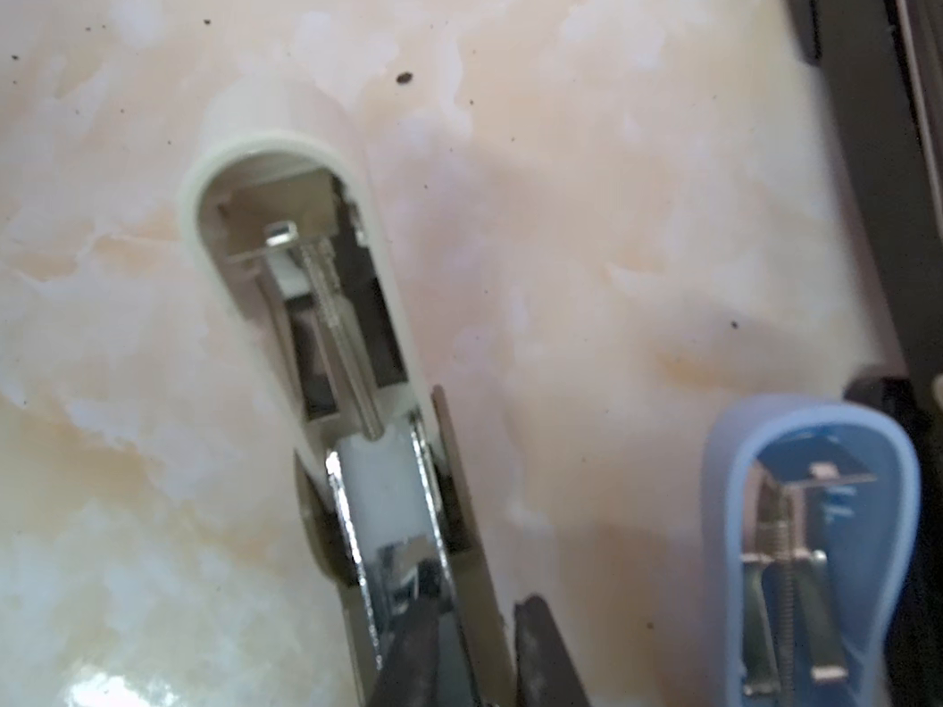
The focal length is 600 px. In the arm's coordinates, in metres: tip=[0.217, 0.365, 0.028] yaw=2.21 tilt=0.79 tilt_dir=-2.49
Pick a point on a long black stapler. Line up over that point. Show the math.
Long black stapler: at (922, 126)
Where the gripper would land: (469, 628)
Gap right in the picture: about 0.088 m
Gap up in the picture: about 0.082 m
Picture right, in the arm's axes = (cos(yaw), sin(yaw)) = (cos(2.21), sin(2.21)) = (-0.597, 0.803)
Picture up, in the arm's axes = (-sin(yaw), cos(yaw)) = (-0.803, -0.597)
Move = gap right * picture right + gap up * picture up = 0.088 * (-0.597, 0.803) + 0.082 * (-0.803, -0.597) = (-0.118, 0.022) m
Goal = tip + move = (0.217, 0.365) + (-0.118, 0.022) = (0.099, 0.387) m
Distance to move = sqrt((-0.118)^2 + 0.022^2) = 0.120 m
Already lined up (within 0.02 m)? 0.120 >= 0.02, so no
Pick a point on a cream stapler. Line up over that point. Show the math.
Cream stapler: at (291, 271)
Where the gripper would land: (469, 628)
Gap right in the picture: about -0.021 m
Gap up in the picture: about 0.043 m
Picture right, in the arm's axes = (cos(yaw), sin(yaw)) = (cos(2.21), sin(2.21)) = (-0.597, 0.803)
Picture up, in the arm's axes = (-sin(yaw), cos(yaw)) = (-0.803, -0.597)
Move = gap right * picture right + gap up * picture up = -0.021 * (-0.597, 0.803) + 0.043 * (-0.803, -0.597) = (-0.022, -0.043) m
Goal = tip + move = (0.217, 0.365) + (-0.022, -0.043) = (0.195, 0.322) m
Distance to move = sqrt((-0.022)^2 + (-0.043)^2) = 0.048 m
Already lined up (within 0.02 m)? 0.048 >= 0.02, so no
